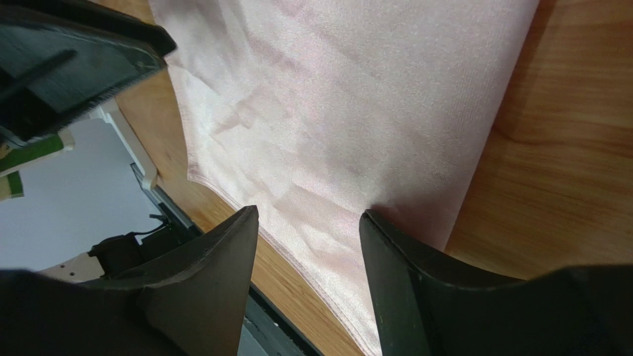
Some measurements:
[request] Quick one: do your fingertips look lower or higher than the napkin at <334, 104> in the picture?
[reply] Lower.
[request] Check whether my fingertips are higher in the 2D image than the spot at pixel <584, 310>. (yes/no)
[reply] Yes.
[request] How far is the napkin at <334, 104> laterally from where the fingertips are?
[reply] 10 mm to the right.
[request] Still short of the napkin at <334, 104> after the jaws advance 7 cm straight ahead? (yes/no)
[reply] No.
